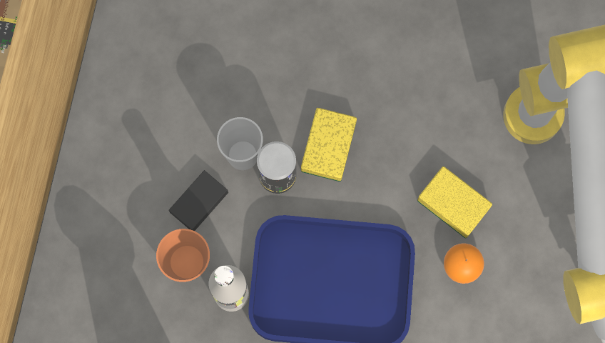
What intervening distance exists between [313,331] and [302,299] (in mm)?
57

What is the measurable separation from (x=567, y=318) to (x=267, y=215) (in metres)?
0.55

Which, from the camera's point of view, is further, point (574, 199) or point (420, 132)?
point (420, 132)

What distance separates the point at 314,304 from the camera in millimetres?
2228

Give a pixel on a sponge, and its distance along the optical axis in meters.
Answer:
[328,144], 2.259 meters

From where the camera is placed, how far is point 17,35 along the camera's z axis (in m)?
1.98

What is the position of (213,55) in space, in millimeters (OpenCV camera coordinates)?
(-160, -209, 2329)

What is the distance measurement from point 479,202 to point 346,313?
0.30 metres

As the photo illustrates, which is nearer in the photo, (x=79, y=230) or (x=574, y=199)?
(x=574, y=199)

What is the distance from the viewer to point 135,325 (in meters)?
2.22

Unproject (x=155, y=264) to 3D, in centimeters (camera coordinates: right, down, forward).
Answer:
(-25.4, 16.1, 224.6)

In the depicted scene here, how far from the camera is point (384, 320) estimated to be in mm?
2222

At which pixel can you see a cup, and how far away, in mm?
(240, 142), 2289 mm

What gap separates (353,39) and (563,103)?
426mm

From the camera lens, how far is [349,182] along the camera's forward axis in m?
2.28

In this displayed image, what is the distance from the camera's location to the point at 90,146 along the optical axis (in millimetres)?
2292

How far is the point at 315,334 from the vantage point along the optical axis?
221.7cm

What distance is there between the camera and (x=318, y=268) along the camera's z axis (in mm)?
2241
